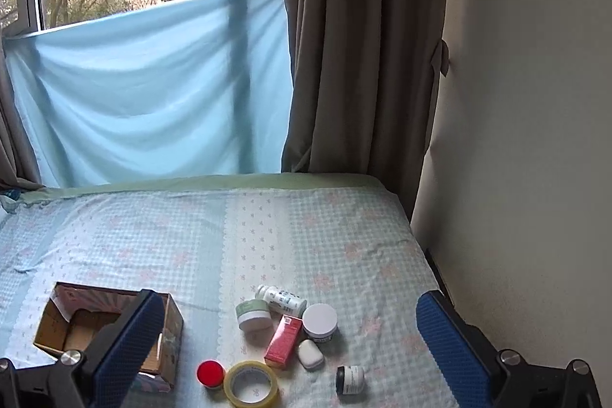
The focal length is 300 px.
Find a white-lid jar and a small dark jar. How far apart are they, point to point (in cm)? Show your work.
White-lid jar: at (319, 322), depth ≈ 53.6 cm
Small dark jar: at (350, 379), depth ≈ 44.5 cm
Gap across the image ≈ 9.0 cm
Depth gap = 53.6 − 44.5 = 9.1 cm
Distance = √(gap across the image² + depth gap²) = √(9.0² + 9.1²) = 12.8 cm
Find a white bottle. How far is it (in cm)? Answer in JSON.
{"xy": [281, 298], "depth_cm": 59.0}
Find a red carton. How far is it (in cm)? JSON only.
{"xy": [283, 341], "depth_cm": 52.1}
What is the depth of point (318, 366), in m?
0.513
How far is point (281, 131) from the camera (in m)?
1.123
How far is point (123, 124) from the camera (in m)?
1.039
